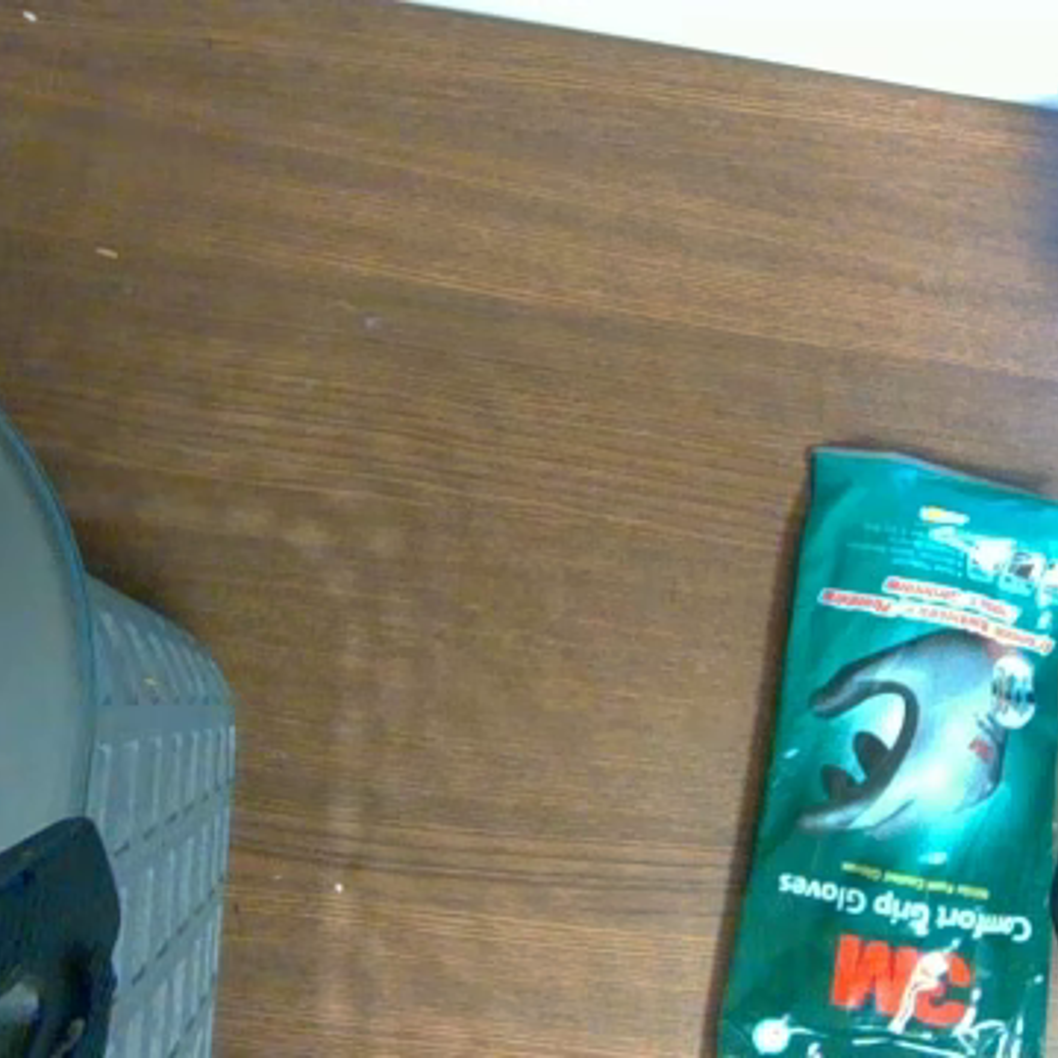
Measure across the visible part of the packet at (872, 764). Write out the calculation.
Actual size ≈ 12.7 cm
Edge pixels: (770, 750), (1052, 791)
Size in the image = √((1052 − 770)² + (791 − 750)²) = 285 px
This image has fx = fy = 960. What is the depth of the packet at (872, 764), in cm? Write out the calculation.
Depth = focal length × actual size / size in the image = 960 × 12.7 / 285 = 42.8 cm
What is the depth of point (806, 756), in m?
0.427
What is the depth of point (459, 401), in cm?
45.1
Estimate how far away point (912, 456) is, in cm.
46.5
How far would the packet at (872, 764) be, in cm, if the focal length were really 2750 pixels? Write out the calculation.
Depth = focal length × actual size / size in the image = 2750 × 12.7 / 285 = 122.5 cm
